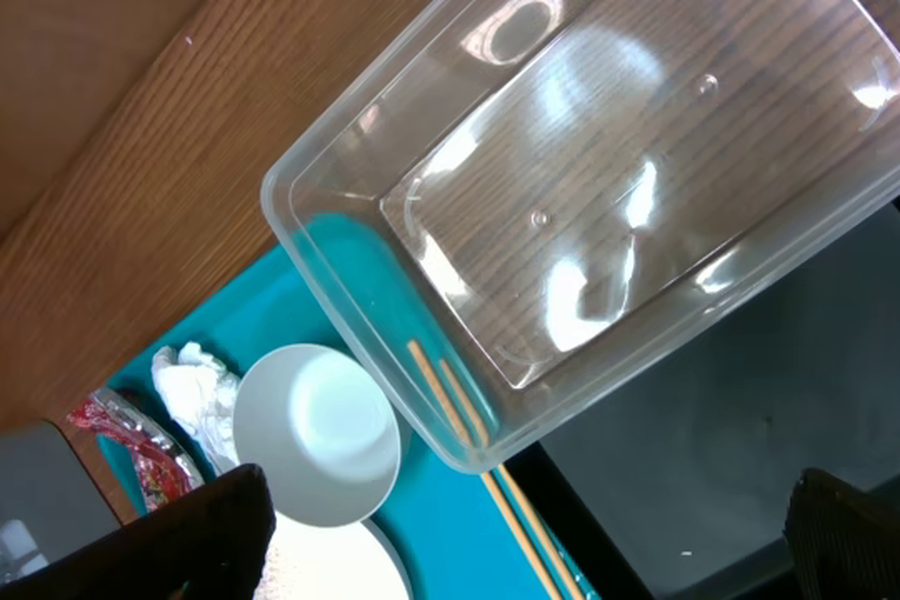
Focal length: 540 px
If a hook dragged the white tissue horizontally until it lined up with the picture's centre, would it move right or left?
right

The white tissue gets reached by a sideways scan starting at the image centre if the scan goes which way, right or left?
left

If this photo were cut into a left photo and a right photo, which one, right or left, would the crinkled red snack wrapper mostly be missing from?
right

